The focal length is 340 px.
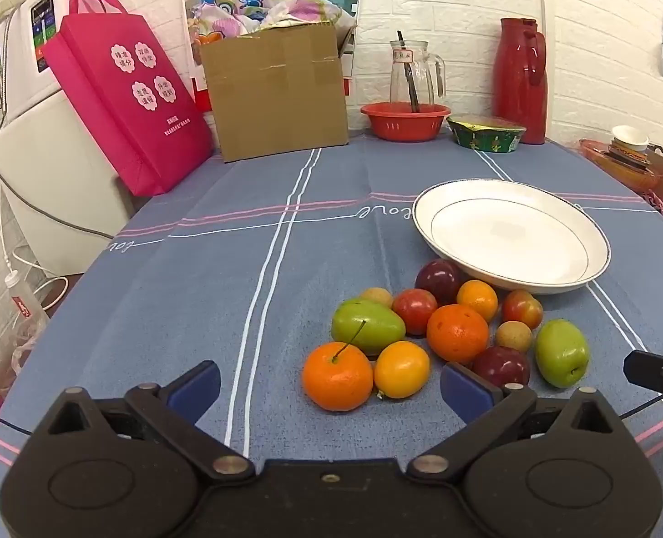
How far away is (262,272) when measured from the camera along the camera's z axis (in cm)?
30.1

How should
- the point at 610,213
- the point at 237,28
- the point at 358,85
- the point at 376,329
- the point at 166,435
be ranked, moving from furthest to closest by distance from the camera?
the point at 358,85
the point at 237,28
the point at 610,213
the point at 376,329
the point at 166,435

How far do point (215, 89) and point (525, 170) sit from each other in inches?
21.55

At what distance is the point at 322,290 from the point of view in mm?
273

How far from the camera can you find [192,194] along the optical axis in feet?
1.621

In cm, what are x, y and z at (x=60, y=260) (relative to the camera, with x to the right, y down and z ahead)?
(-68.4, -3.1, 65.7)

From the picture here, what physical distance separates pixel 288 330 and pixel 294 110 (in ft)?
1.543

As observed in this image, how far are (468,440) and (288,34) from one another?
61.2 cm

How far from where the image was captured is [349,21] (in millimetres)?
511

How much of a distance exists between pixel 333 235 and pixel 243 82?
38.5 cm

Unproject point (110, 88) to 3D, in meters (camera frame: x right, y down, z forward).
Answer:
(-0.359, -0.301, 0.408)

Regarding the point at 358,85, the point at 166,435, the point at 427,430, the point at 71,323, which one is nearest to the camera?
the point at 166,435

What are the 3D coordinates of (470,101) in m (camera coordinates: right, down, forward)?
(0.320, -0.392, 0.671)

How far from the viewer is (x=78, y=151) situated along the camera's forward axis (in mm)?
506

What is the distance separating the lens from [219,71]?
506 millimetres

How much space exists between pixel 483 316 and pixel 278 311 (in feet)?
0.491

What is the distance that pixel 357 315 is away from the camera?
20.1cm

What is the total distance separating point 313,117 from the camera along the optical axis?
1.900ft

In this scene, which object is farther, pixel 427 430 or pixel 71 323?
pixel 71 323

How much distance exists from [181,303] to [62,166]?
55.3cm

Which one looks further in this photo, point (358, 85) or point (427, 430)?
point (358, 85)

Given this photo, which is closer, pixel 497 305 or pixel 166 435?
pixel 166 435

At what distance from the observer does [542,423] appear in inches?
2.89
